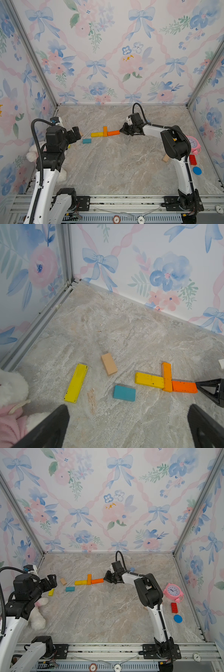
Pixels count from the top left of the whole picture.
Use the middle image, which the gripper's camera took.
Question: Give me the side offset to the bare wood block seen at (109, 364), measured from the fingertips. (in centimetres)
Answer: Left by 5.9 centimetres.

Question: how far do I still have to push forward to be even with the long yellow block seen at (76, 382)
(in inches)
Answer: About 6.8 inches.

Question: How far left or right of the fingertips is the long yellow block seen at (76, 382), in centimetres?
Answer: Left by 13.3 centimetres.

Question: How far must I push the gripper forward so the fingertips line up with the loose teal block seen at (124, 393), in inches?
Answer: About 6.8 inches.

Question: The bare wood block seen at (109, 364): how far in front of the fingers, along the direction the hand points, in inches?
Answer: About 9.0 inches.

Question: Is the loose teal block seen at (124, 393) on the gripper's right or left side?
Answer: Left.

